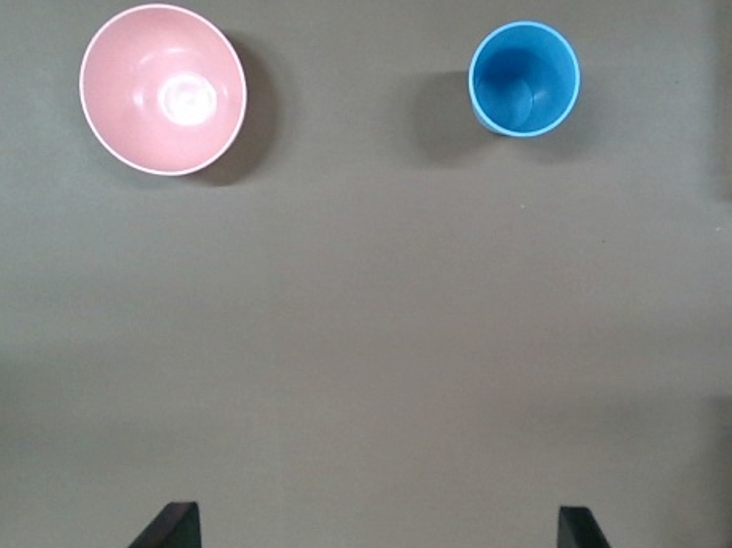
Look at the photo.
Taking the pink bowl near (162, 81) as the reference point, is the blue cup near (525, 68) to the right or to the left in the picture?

right

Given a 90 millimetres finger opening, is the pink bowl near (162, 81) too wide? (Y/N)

Y

